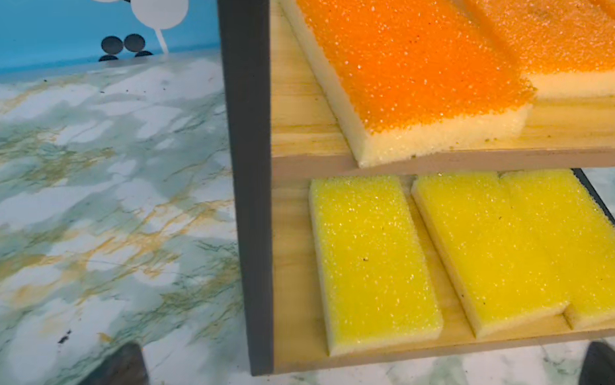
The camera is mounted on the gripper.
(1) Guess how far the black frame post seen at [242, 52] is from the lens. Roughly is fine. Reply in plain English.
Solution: Its depth is about 12 cm.
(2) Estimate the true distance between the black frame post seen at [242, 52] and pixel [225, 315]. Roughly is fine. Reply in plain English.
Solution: About 22 cm apart.
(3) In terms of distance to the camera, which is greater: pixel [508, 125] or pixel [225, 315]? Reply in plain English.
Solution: Pixel [225, 315] lies farther out.
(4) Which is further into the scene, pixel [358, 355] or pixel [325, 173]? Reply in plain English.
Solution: Looks like pixel [358, 355].
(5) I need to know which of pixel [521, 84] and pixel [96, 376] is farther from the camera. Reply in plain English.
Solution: The farther one is pixel [521, 84].
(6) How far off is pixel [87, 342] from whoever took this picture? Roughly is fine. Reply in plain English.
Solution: Roughly 30 cm from the viewpoint.
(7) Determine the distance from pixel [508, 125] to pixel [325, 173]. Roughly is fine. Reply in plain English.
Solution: My estimate is 7 cm.
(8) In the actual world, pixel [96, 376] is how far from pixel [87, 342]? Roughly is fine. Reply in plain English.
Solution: I'd say 23 cm.
